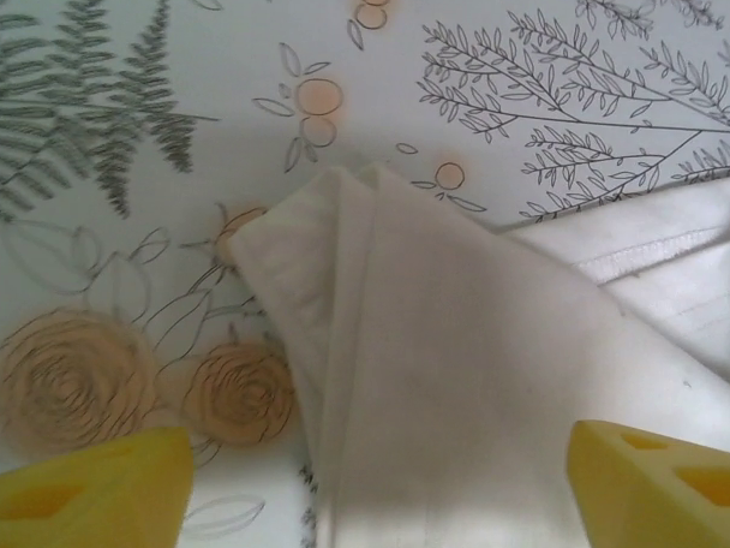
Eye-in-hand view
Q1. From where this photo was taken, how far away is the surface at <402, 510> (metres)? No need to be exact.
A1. 0.12 metres.

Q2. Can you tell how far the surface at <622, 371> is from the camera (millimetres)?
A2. 135 millimetres.

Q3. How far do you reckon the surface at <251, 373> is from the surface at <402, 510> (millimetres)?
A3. 54 millimetres.

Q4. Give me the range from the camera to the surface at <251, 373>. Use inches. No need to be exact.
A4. 5 inches.

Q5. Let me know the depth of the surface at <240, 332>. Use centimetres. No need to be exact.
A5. 12 centimetres.

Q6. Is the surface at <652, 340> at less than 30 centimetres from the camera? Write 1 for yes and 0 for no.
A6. 1

